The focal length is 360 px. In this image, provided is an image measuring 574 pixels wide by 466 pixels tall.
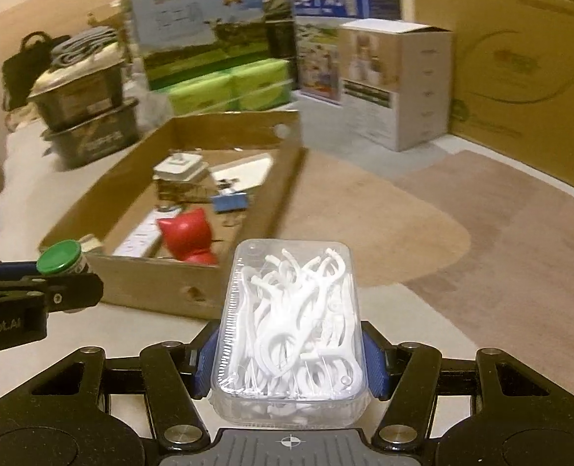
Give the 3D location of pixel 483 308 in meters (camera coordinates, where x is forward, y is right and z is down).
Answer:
(0.281, 0.171, 0.065)

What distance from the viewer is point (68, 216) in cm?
35.2

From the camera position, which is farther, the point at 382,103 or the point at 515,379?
the point at 382,103

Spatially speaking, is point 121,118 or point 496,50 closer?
point 496,50

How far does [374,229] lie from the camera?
383 mm

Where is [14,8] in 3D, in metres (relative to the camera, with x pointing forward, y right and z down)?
(1.045, -1.196, -0.996)

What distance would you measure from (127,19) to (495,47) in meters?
0.638

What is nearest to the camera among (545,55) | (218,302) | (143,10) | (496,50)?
(218,302)

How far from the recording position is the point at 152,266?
27.5 cm

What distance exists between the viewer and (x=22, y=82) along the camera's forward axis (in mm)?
1150

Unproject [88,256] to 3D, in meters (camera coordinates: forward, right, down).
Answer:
(0.290, -0.175, 0.020)

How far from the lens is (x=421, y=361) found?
8.4 cm

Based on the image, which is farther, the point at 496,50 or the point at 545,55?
the point at 496,50

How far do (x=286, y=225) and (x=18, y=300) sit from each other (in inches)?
12.13

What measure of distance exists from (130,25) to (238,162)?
1.205 feet

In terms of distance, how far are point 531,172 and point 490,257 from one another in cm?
22.7

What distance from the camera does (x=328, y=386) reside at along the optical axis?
0.345ft

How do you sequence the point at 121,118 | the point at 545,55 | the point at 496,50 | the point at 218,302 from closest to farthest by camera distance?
the point at 218,302 → the point at 545,55 → the point at 496,50 → the point at 121,118

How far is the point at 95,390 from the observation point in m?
0.066

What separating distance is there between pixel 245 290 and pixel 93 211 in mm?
337

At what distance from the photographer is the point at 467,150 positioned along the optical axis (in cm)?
51.1

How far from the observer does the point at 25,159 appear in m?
0.736

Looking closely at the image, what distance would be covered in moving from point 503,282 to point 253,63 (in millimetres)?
618
